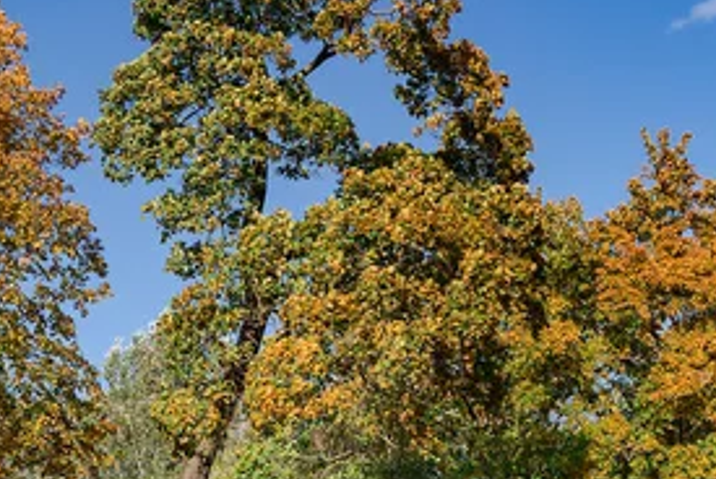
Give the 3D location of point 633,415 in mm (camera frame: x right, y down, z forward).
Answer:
(7215, 4599, 26808)

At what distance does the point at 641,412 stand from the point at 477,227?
882 centimetres

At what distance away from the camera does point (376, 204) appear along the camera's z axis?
19.1 m

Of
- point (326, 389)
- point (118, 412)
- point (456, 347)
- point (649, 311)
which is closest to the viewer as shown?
point (326, 389)

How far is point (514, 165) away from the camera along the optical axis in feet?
75.8

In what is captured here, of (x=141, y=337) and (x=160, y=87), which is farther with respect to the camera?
(x=141, y=337)

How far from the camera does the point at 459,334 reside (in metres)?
20.1

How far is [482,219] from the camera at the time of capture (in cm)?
2062

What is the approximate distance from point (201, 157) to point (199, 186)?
1.71ft

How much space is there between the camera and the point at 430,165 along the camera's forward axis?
20379 millimetres

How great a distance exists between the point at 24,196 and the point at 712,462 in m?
16.8

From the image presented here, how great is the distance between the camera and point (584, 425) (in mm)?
25805

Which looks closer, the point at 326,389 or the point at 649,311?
the point at 326,389

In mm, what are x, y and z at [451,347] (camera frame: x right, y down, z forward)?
(1931, 2231, 21215)

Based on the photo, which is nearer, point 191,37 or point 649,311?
point 191,37

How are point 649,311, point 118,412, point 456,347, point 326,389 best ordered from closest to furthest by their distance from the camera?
point 326,389 → point 456,347 → point 649,311 → point 118,412

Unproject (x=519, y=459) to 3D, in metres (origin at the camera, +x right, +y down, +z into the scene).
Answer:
(3.94, 5.37, 24.98)

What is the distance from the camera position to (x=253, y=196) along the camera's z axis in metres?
19.1

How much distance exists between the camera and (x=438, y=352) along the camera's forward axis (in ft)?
72.1

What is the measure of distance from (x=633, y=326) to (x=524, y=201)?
22.2 feet

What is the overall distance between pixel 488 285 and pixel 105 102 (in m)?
8.20

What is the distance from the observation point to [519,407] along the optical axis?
25.0 meters

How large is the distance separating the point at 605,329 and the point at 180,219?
1351cm
